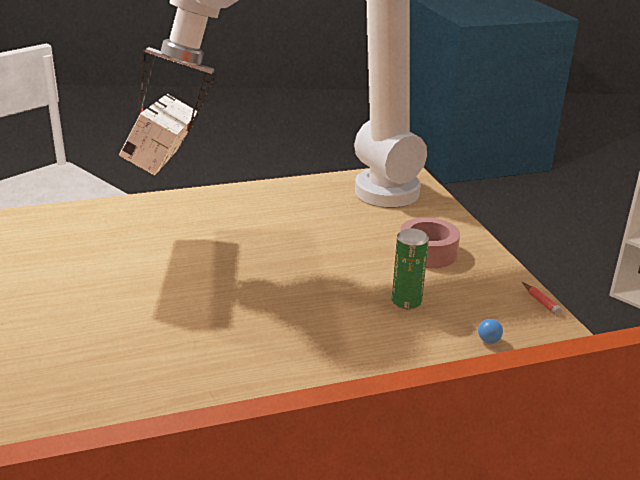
**in the picture how much farther away point 619,312 is than the marker located at 543,299
Use m. No need to be exact.**
1.4

**distance camera point 299,7
Use m. No need to be exact.**
4.5

**depth of the box located at 157,134
Use m. No need to be exact.**
1.3

